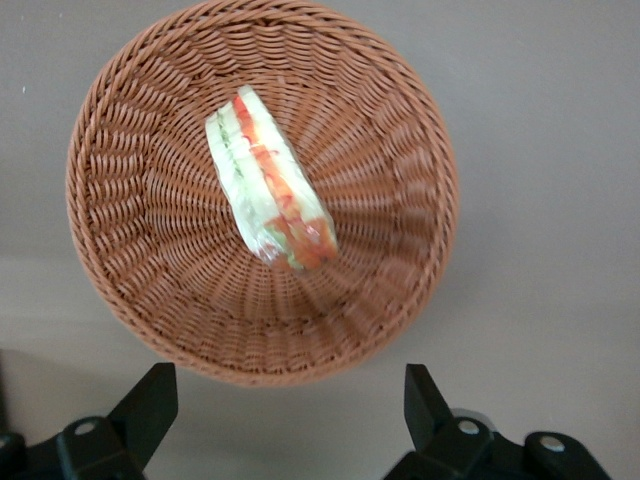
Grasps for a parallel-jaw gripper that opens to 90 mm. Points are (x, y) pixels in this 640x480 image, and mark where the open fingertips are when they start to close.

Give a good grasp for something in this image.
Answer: [[235, 232], [311, 167]]

